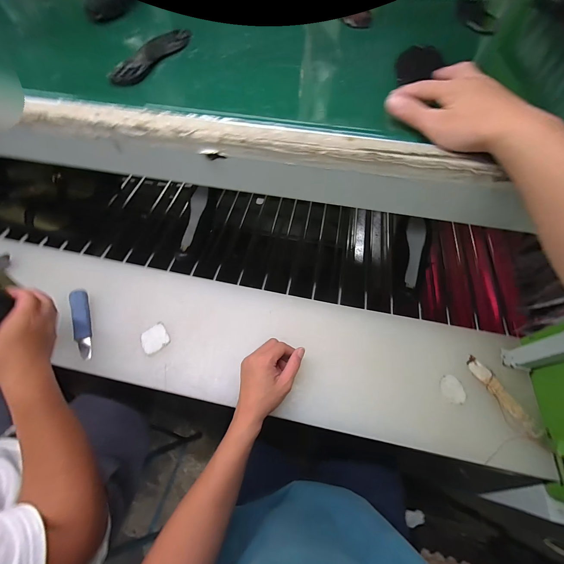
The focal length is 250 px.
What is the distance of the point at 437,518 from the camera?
2.318 ft

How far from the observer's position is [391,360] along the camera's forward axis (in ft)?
1.686

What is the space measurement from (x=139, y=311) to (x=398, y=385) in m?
0.543

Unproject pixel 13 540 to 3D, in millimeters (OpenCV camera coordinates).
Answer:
(-277, 267, 261)

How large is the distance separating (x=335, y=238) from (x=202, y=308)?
2.021 ft

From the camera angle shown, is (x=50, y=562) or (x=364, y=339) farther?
(x=364, y=339)

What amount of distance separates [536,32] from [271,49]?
0.697m

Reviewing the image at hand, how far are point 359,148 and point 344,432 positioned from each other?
0.460 m

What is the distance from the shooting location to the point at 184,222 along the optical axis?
67.0 cm

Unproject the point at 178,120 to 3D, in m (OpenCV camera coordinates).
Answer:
(-0.139, -0.217, 0.340)

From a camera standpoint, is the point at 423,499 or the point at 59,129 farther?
the point at 423,499

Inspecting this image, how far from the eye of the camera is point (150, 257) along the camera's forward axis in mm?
682

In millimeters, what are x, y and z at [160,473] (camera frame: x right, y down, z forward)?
(-486, 768, 1014)

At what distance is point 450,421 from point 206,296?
0.526 m

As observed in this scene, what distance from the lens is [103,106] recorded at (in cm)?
35.9

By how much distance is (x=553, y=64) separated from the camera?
57.9 centimetres

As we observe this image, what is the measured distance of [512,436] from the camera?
426 mm

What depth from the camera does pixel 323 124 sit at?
0.343m

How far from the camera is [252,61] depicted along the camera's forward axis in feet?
1.483

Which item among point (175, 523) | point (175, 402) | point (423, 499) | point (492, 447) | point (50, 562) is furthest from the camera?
point (175, 402)

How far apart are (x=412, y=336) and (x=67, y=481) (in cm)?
59.2

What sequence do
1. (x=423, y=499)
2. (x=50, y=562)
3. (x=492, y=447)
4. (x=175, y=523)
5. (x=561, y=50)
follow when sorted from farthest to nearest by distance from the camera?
(x=423, y=499) > (x=561, y=50) > (x=492, y=447) > (x=175, y=523) > (x=50, y=562)

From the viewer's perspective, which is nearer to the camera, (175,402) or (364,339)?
(364,339)
